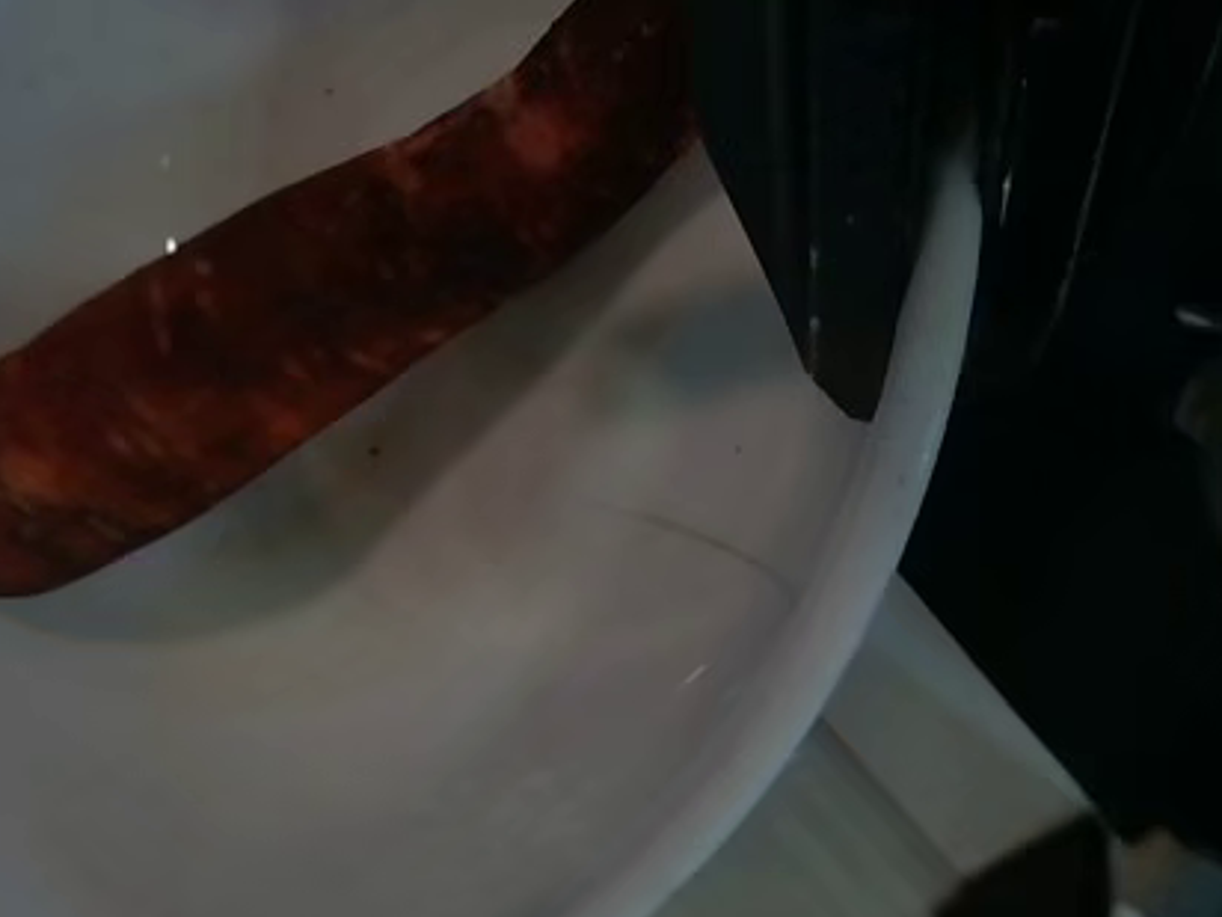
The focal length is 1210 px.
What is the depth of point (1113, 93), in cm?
6.9
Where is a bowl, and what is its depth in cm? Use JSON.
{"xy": [434, 695], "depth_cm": 14.2}
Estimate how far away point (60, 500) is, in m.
0.141
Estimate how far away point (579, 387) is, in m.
0.144
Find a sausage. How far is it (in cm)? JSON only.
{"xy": [259, 381], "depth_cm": 13.5}
